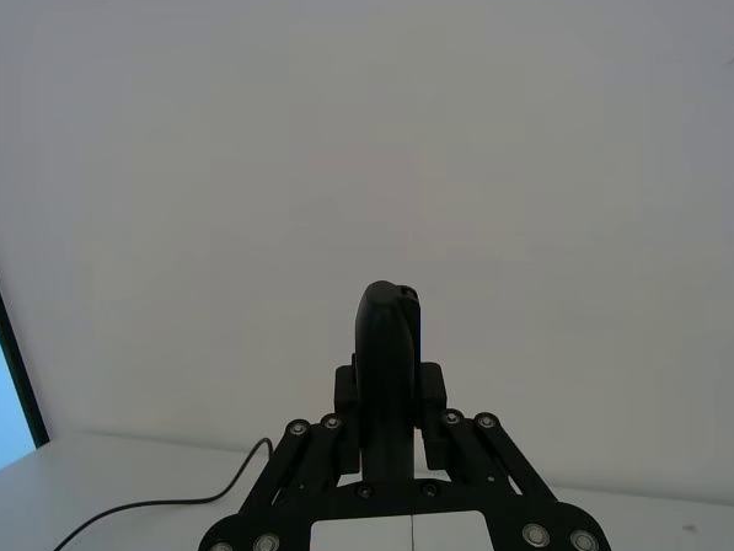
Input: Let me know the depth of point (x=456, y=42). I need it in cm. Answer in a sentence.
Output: The depth of point (x=456, y=42) is 41.5 centimeters.
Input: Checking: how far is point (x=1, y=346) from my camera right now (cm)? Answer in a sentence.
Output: Along the camera's viewing axis, point (x=1, y=346) is 75.2 centimeters out.
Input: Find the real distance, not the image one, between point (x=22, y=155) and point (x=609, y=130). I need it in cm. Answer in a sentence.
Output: Taking depth into account, point (x=22, y=155) and point (x=609, y=130) are 66.9 centimeters apart.
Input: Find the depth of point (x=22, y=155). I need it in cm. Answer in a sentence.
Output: From where the picture was taken, point (x=22, y=155) is about 60.7 centimeters away.
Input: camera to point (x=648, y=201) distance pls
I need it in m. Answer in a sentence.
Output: In this image, the depth of point (x=648, y=201) is roughly 0.403 meters.
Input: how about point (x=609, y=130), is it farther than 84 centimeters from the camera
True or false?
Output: False.
